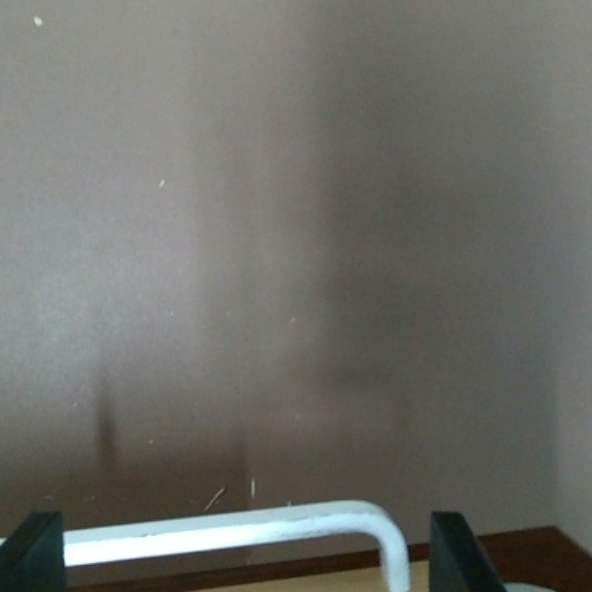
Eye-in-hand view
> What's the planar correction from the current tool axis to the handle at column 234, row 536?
0.8 cm to the left, then 2.2 cm down.
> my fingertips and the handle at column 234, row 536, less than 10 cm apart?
Yes.
